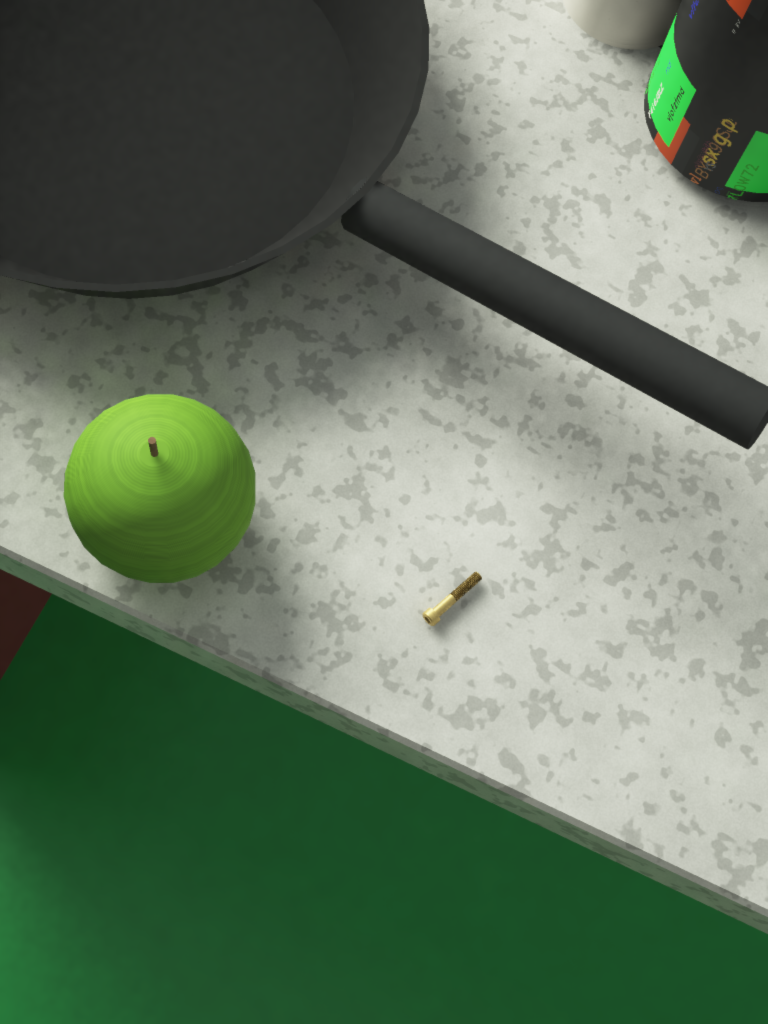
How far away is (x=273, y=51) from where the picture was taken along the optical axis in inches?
21.14

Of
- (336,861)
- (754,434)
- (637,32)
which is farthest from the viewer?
(336,861)

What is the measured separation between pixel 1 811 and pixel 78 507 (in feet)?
3.04

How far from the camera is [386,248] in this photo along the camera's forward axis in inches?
18.46

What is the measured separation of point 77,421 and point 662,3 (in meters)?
0.30

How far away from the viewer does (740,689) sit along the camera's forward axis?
45.7cm

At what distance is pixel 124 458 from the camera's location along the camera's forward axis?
15.91 inches

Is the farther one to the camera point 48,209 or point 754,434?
point 48,209

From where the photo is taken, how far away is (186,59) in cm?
53.1

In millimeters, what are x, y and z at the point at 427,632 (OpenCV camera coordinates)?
(16, 44, 454)

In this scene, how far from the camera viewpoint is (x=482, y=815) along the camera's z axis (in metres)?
1.28

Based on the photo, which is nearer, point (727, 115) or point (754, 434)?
point (754, 434)

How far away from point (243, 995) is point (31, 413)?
2.905 ft

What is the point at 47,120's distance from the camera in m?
0.51

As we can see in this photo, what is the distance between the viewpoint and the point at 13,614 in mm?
1237

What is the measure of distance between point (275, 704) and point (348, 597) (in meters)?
0.87

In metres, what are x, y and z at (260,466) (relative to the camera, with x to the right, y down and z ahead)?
(-0.046, -0.017, 0.471)
